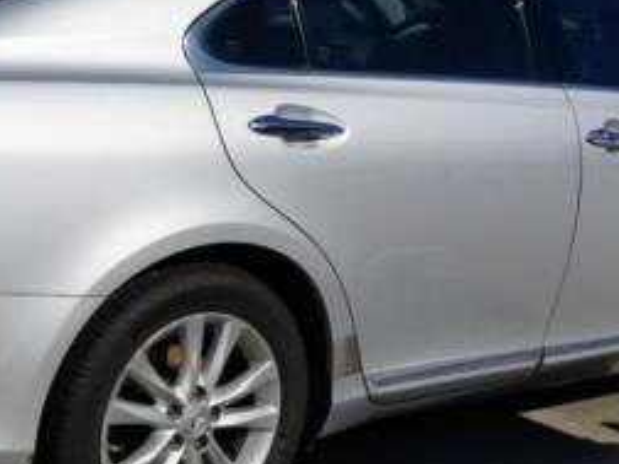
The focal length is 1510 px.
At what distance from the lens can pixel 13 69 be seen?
3117mm

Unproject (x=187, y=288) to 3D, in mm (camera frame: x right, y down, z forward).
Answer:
(-265, 123, 3284)

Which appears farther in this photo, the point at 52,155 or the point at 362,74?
the point at 362,74

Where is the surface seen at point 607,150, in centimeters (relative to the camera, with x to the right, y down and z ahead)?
(82, -22, 424)

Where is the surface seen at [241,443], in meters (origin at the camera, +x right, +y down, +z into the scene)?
(-0.16, 0.50, 3.58)

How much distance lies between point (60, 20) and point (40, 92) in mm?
235

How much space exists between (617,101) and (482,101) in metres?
0.57

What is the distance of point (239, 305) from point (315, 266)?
23 cm

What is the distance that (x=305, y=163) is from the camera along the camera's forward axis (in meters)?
3.50

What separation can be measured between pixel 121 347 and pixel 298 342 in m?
0.53

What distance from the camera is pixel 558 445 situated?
4578mm

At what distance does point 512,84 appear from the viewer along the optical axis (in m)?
4.08

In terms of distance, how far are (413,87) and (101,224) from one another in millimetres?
1050

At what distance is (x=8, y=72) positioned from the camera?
10.2 ft

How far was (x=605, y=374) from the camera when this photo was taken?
453 centimetres

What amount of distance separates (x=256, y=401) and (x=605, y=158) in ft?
4.28

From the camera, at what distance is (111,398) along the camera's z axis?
324cm

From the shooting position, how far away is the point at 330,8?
374 centimetres

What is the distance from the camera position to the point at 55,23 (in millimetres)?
3251
